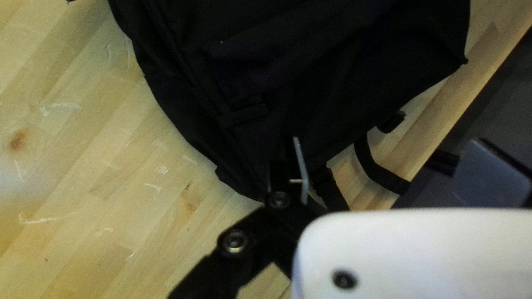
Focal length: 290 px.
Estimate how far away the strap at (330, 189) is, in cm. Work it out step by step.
Actual size ≈ 2.8 cm
Edges: (318, 195), (337, 186)
Size in the image = sqrt((337 - 318)^2 + (195 - 186)^2) = 21 px
Depth = focal length * actual size / size in the image = 290 * 2.8 / 21 = 38.7 cm
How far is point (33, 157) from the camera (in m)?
0.288
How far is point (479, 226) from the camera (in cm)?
8.2
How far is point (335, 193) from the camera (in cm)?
40.0
